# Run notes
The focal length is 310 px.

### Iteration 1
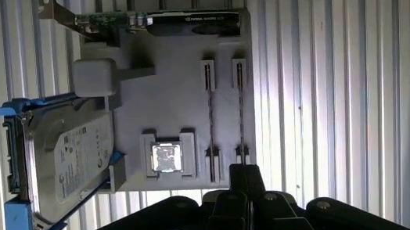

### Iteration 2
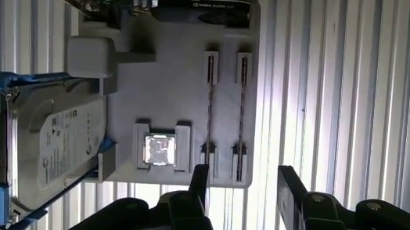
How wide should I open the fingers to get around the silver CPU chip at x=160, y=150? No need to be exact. ~36 millimeters
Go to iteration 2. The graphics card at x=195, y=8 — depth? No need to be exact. ~274 millimeters
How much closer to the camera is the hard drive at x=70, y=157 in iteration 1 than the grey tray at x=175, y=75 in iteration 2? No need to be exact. 72 millimeters
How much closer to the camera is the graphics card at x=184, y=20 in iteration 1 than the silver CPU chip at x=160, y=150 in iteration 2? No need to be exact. 55 millimeters
